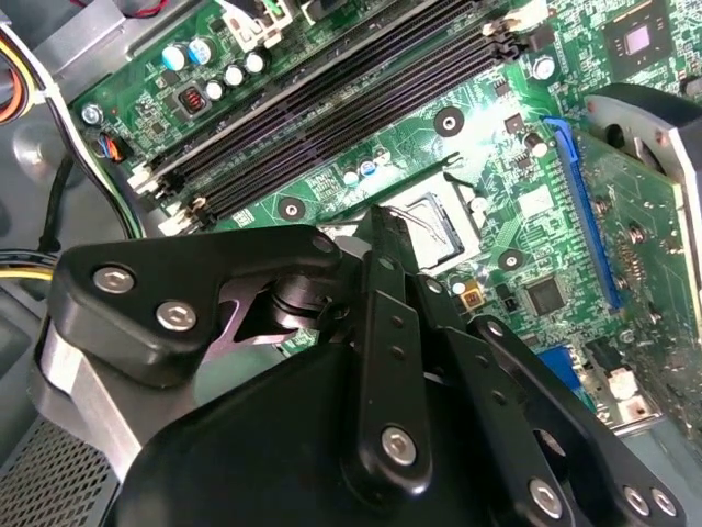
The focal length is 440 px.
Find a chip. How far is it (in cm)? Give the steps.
Location: (544, 293)
Edge pixels: (531, 303), (559, 291)
Apparent size = sqrt((559 - 531)^2 + (303 - 291)^2) = 30 px
Physical size: about 1.5 cm
Depth = focal length * physical size / apparent size = 440 * 1.5 / 30 = 22.0 cm
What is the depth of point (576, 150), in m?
0.16
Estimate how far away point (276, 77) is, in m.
0.16
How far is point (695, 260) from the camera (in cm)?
12.4
